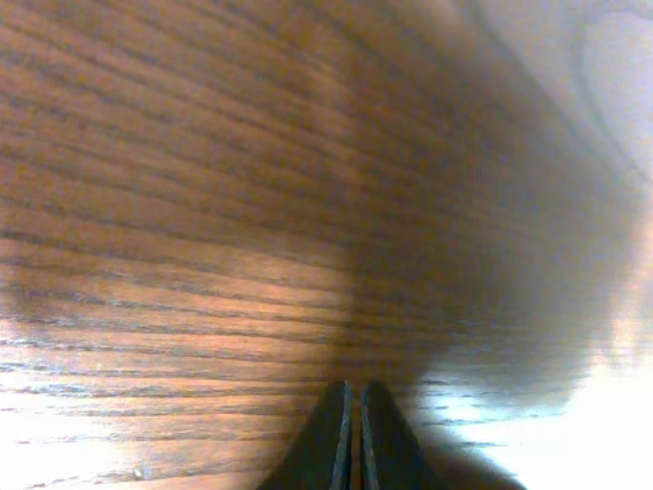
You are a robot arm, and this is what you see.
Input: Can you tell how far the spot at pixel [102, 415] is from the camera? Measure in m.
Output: 0.110 m.
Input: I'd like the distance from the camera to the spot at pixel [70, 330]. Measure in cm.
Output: 10.2 cm.
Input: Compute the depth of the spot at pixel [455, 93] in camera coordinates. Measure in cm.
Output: 14.8 cm.
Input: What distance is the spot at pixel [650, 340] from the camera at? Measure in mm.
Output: 306 mm.
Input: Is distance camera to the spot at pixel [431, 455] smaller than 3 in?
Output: No.
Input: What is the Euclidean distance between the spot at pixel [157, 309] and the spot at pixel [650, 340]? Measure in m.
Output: 0.344 m.
